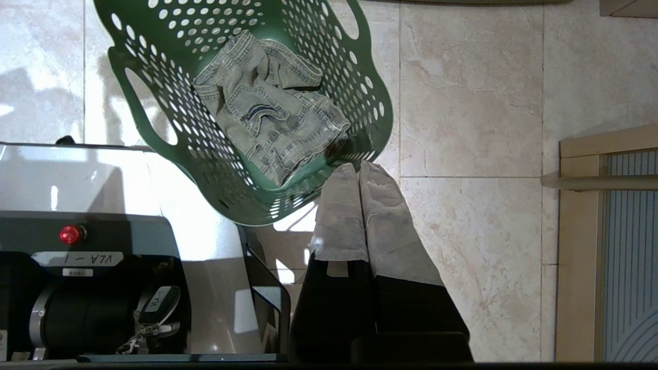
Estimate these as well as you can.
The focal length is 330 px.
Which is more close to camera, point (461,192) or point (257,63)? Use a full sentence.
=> Of point (461,192) and point (257,63), the camera is closer to point (257,63).
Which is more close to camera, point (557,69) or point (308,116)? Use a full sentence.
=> Of point (557,69) and point (308,116), the camera is closer to point (308,116).
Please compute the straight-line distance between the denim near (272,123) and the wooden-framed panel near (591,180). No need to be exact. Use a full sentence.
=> The real-world distance between the denim near (272,123) and the wooden-framed panel near (591,180) is approximately 623mm.
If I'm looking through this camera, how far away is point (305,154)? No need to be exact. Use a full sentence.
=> The distance from the camera to point (305,154) is 630mm.
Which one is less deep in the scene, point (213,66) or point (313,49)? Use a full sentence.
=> Of point (213,66) and point (313,49), nearest the camera position is point (313,49).
